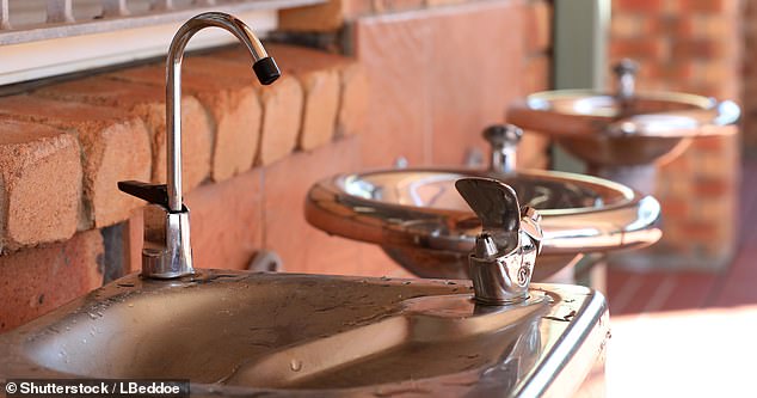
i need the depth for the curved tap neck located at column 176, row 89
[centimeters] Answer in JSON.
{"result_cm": 194}
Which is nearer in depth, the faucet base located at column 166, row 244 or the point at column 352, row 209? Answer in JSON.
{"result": "faucet base located at column 166, row 244"}
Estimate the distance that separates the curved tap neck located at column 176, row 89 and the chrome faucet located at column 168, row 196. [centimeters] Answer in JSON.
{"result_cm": 10}
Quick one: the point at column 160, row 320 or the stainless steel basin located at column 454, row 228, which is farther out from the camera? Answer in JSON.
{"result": "stainless steel basin located at column 454, row 228"}
